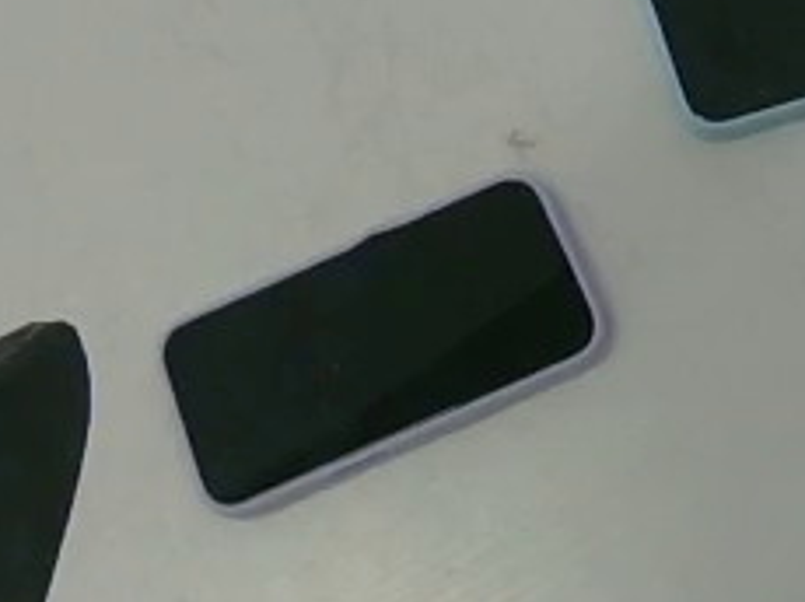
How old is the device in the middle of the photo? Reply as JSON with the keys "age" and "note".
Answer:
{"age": null, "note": "The photo can't show how old the device is."}
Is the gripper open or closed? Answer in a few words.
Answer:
Can't tell from this view
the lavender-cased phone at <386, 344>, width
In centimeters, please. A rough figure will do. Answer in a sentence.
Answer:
To fit around the lavender-cased phone at <386, 344>, the fingers should spread 7 cm.
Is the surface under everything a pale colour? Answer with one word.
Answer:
Yes
